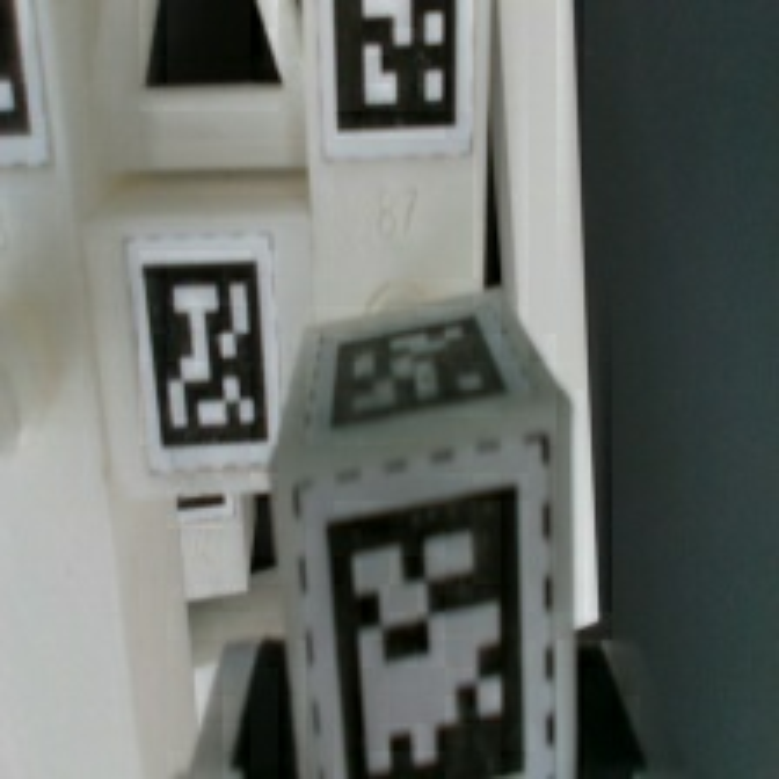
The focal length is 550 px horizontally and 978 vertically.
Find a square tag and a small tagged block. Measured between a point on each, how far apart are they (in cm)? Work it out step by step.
Square tag: pixel (203, 311), depth: about 9.9 cm
Small tagged block: pixel (22, 126), depth: about 9.1 cm
Difference in the image plane: about 3.2 cm
Depth difference = 9.9 - 9.1 = 0.8 cm
Distance = sqrt(difference in the image plane^2 + depth difference^2) = sqrt(3.2^2 + 0.8^2) = 3.3 cm
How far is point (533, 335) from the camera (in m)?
0.170
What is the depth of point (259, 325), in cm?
10.0
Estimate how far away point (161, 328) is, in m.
0.100
